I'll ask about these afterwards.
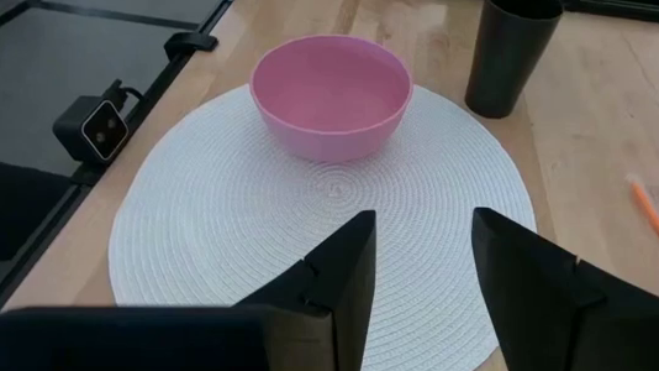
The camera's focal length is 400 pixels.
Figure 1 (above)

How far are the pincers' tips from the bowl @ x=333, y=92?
342 millimeters
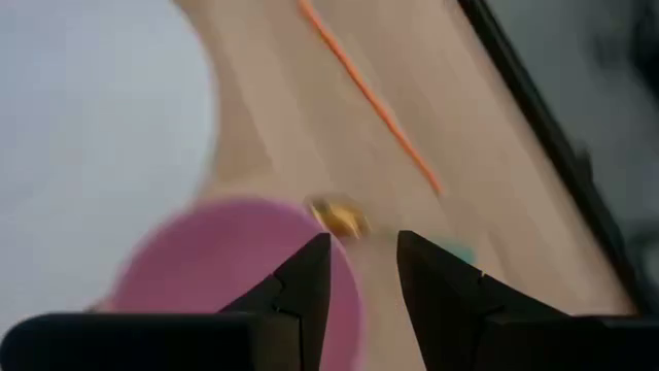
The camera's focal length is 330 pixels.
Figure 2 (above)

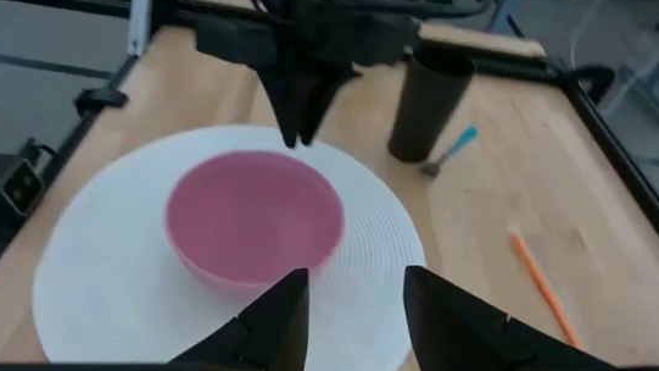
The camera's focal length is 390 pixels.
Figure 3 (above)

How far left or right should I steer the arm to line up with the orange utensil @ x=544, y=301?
right by 223 millimeters
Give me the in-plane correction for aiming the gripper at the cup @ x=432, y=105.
right by 120 millimeters and up by 14 millimeters
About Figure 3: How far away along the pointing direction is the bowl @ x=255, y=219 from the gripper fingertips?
265 millimeters
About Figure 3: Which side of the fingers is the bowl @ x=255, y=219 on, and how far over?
left by 71 millimeters
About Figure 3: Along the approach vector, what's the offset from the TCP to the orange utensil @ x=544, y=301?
247 millimeters
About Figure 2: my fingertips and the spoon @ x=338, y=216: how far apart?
186 millimeters
